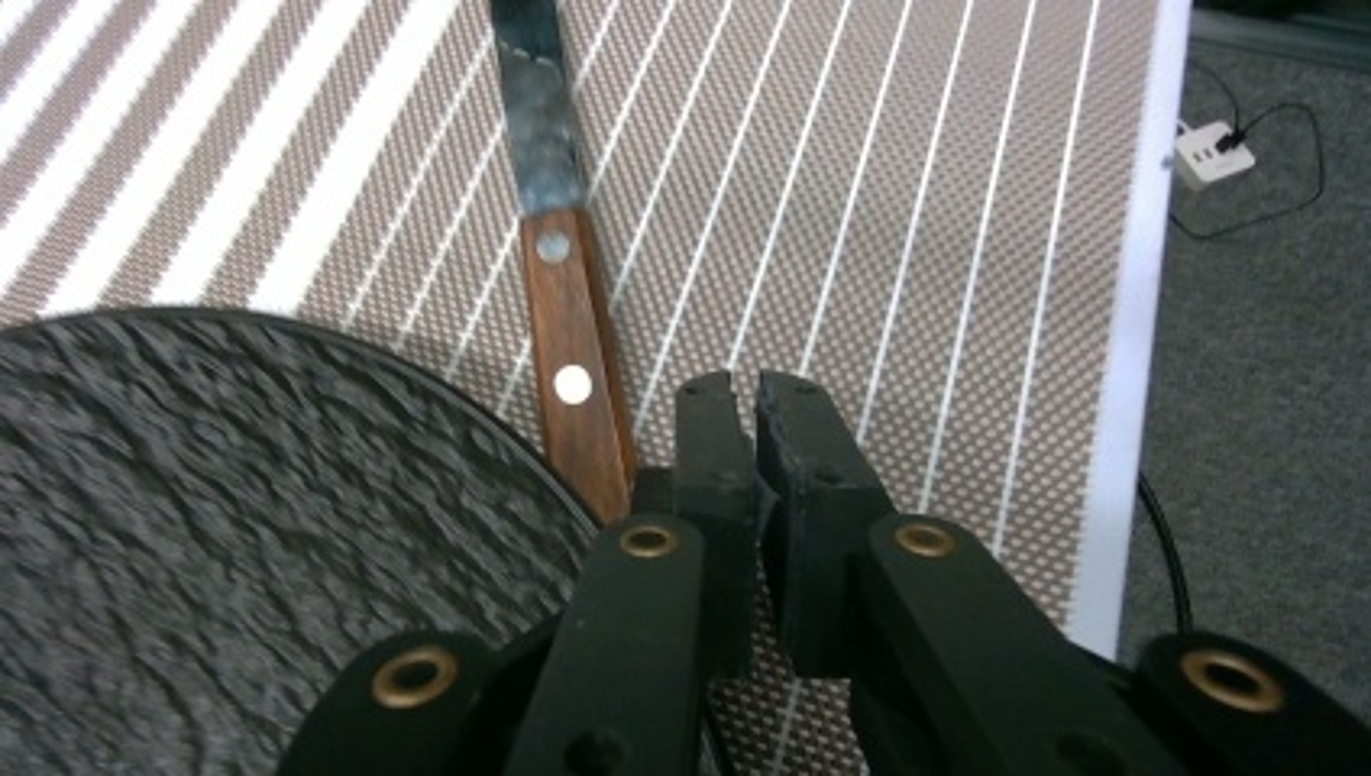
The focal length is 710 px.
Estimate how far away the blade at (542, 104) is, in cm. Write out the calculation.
Actual span ~ 1.3 cm
Edges: (507, 109), (571, 100)
Span in the image = sqrt((571 - 507)**2 + (109 - 100)**2) = 65 px
Depth = focal length * actual span / span in the image = 710 * 1.3 / 65 = 14.2 cm
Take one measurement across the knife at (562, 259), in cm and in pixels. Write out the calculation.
Actual span ~ 1.4 cm
Edges: (524, 266), (598, 253)
Span in the image = sqrt((598 - 524)**2 + (266 - 253)**2) = 75 px
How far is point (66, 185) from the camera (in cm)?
15.9
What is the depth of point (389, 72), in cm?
16.0
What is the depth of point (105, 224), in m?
0.154
